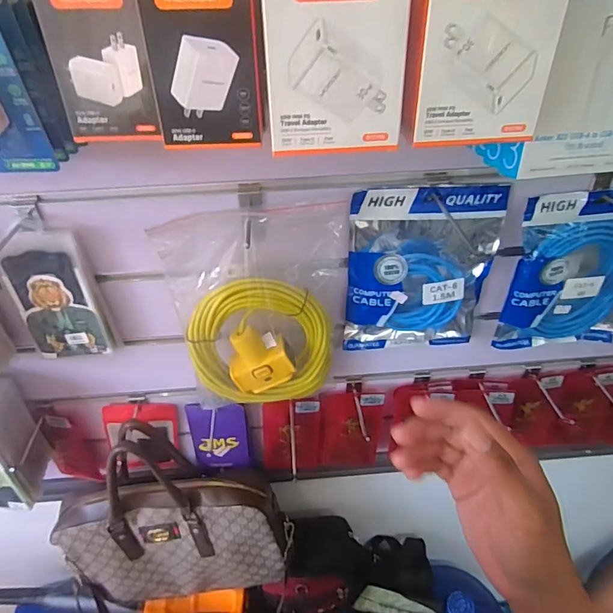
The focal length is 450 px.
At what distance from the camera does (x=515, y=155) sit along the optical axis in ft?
1.11

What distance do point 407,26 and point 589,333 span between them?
0.53 meters

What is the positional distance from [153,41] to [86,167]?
24.1 cm

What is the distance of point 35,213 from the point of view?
18.63 inches

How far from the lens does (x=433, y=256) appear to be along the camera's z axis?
537mm

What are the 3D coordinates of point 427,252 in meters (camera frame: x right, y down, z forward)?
(0.146, -0.065, 0.542)

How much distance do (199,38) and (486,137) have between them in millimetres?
197

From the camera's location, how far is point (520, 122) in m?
0.29

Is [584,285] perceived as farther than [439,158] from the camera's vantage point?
Yes

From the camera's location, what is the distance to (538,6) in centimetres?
25.1

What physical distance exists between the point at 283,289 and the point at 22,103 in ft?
0.92

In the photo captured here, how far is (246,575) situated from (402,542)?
41.7 centimetres

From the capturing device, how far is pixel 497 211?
500mm

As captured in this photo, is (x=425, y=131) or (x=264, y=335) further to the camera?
(x=264, y=335)

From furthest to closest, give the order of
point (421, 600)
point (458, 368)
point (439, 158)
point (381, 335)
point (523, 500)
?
point (421, 600), point (458, 368), point (381, 335), point (439, 158), point (523, 500)

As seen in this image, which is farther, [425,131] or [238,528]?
[238,528]

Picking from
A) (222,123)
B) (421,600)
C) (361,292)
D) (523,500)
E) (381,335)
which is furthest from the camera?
(421,600)

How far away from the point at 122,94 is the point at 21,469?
51.6cm

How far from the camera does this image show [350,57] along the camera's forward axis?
257 millimetres

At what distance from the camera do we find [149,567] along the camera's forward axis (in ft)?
2.53

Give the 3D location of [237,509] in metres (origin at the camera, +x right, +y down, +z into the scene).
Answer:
(-0.104, 0.308, 0.680)

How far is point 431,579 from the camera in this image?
3.357 ft

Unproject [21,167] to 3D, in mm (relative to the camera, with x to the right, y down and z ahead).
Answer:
(-236, -115, 371)
